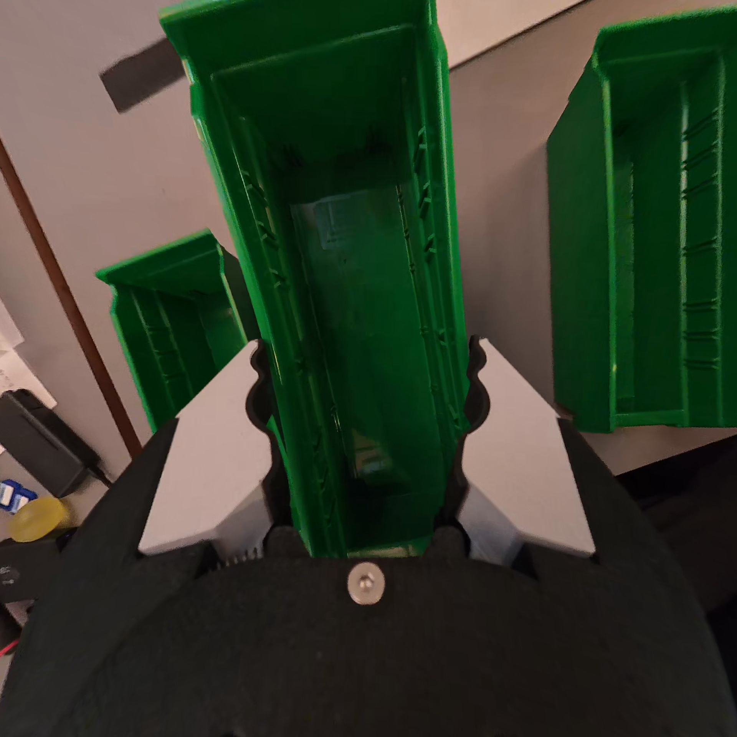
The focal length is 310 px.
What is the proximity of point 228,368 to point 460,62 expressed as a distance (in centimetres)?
39.1

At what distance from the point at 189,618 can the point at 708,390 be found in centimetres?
36.6

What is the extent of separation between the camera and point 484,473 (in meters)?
0.07

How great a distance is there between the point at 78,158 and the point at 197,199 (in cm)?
14.9

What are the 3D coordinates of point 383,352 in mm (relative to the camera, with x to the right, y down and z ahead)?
(11, -12, 229)

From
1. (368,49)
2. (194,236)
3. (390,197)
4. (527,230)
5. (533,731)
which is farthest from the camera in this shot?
(527,230)

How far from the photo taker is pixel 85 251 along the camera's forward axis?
35.9cm

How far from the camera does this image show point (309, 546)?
0.503 ft

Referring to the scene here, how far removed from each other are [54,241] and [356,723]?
0.52 metres

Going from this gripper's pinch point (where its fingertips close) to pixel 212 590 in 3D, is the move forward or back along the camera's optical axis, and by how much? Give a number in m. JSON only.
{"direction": "back", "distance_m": 0.103}

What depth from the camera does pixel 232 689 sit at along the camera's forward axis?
1.55 inches

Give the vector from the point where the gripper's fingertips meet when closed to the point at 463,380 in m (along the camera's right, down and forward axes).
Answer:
(0.044, 0.021, -0.009)

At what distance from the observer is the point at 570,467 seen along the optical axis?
0.07m

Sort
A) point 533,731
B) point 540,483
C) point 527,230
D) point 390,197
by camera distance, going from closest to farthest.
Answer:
point 533,731
point 540,483
point 390,197
point 527,230

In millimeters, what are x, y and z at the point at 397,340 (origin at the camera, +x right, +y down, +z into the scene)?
(21, -21, 228)

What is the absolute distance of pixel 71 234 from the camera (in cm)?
35.9

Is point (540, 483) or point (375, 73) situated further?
point (375, 73)

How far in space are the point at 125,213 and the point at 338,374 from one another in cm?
33.4

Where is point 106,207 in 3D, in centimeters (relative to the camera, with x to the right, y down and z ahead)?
(-30.0, -18.4, 35.3)

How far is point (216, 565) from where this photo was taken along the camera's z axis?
0.201 feet

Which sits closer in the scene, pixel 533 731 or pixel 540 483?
pixel 533 731

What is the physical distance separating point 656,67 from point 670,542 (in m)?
0.44

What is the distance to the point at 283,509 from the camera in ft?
0.25

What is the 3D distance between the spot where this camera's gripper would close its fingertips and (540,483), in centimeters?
10.0

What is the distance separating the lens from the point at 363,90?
0.16 m

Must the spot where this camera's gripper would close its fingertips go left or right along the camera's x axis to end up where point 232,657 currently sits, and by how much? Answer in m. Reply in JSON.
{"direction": "left", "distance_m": 0.019}

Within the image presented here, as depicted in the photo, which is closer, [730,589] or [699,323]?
[699,323]
